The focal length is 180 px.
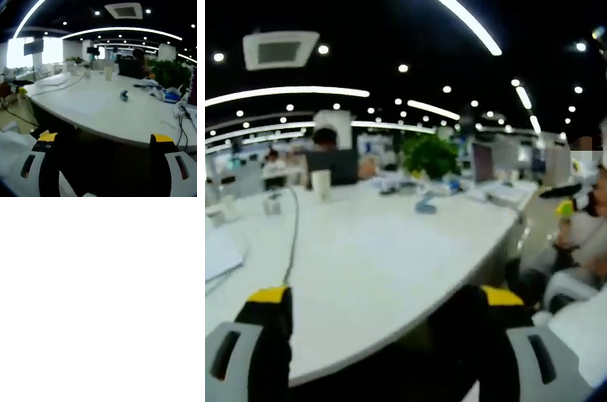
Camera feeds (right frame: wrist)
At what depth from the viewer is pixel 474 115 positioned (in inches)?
76.88

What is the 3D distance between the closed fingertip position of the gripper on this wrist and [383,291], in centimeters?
14.9

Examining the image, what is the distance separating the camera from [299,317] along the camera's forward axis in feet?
0.56

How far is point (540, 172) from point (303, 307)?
6.62 metres

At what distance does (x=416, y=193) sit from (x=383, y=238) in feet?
1.54

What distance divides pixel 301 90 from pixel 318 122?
1.85 metres

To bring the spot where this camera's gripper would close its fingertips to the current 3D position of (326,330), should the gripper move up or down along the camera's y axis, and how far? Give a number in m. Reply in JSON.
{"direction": "down", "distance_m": 0.106}

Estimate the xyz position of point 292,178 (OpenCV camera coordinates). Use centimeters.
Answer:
(-233.6, -48.5, 313.8)

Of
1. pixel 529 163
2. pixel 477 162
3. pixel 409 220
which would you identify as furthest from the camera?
pixel 529 163

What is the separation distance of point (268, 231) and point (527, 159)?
259.96 inches

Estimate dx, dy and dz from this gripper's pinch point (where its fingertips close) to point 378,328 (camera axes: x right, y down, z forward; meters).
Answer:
(-0.016, 0.101, 0.054)

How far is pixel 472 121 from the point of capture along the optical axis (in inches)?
76.27

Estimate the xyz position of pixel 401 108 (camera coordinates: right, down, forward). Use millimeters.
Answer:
(-103, -3229, 5630)

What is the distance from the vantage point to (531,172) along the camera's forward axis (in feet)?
16.15

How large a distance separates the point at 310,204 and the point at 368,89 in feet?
15.61

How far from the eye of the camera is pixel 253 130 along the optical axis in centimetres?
377.7

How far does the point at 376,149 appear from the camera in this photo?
19.138ft

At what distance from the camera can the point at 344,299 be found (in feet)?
0.72

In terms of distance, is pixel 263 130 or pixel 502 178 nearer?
pixel 502 178

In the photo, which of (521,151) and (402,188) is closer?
(402,188)

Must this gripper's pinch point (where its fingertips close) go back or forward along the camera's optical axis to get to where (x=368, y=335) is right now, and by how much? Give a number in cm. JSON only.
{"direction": "forward", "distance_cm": 4.3}

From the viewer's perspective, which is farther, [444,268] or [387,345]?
[444,268]

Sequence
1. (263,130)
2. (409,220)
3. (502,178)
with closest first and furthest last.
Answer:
(409,220), (502,178), (263,130)

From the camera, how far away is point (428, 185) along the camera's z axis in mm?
813

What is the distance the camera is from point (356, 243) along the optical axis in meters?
0.39

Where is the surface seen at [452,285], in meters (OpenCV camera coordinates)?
(0.077, 0.134, 0.258)

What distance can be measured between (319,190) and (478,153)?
794 mm
